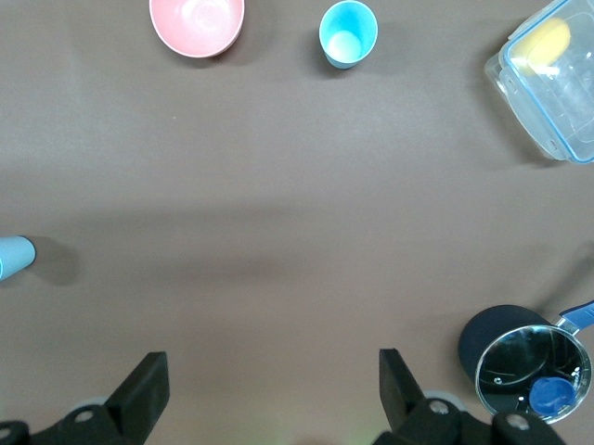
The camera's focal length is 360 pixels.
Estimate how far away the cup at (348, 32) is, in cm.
49.4
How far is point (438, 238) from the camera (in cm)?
59.9
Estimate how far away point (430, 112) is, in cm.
56.0
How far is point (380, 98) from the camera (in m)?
0.56
